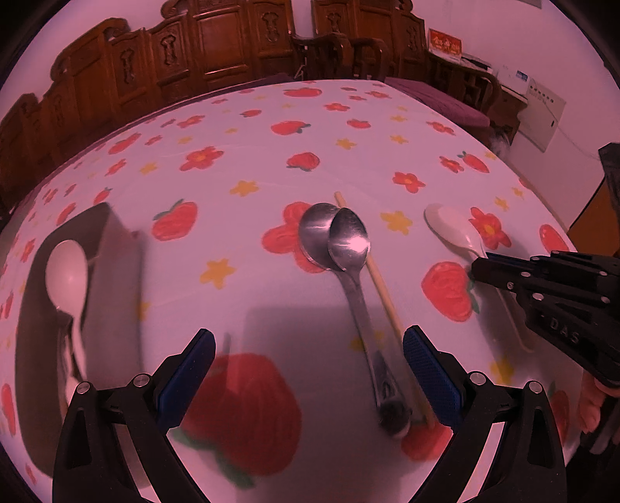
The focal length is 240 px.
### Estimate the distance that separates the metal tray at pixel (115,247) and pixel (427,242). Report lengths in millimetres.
240

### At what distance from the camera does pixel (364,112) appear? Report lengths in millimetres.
331

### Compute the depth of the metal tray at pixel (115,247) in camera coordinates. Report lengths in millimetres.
128

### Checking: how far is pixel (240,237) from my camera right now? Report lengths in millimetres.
181

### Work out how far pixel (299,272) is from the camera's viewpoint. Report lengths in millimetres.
164

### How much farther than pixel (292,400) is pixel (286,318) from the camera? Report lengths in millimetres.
28

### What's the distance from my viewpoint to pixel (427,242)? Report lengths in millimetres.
178

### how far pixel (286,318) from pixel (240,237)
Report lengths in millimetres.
77

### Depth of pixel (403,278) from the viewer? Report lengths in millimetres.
160

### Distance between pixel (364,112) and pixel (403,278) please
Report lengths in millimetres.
313

